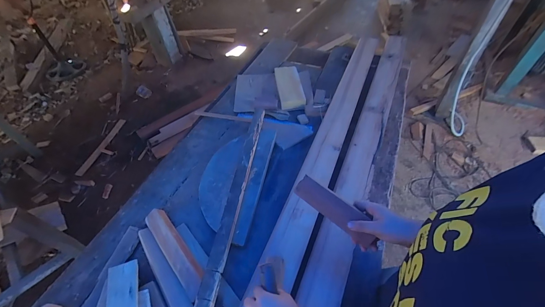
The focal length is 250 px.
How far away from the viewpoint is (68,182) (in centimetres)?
180.8

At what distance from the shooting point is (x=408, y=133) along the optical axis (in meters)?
2.027

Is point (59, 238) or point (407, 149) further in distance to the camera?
point (407, 149)

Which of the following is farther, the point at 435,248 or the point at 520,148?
the point at 520,148

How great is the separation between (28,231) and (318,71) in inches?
63.46

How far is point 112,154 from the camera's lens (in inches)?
77.83

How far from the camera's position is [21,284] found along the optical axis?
1.264 meters

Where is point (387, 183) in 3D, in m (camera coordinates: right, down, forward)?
(0.398, 0.102, 0.874)

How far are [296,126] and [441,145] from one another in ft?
4.962

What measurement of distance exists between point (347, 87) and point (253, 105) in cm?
45.1

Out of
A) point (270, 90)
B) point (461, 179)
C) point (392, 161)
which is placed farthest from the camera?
point (461, 179)

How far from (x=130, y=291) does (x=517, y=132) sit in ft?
9.370

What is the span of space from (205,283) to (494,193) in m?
0.571

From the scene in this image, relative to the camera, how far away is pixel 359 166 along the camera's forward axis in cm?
82.9

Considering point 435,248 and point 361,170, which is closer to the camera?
point 435,248

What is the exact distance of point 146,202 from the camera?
844 mm

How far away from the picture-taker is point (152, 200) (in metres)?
0.849

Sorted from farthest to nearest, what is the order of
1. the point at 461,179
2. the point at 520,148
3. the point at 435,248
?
the point at 520,148 > the point at 461,179 > the point at 435,248

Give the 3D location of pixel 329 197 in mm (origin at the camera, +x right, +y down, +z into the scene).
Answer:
(118, 92, 523)

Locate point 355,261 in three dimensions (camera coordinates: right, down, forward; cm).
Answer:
(23.3, 30.4, 70.8)

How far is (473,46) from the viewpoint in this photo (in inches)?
68.26

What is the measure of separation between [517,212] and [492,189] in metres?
0.046

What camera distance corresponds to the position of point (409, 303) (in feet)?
0.862
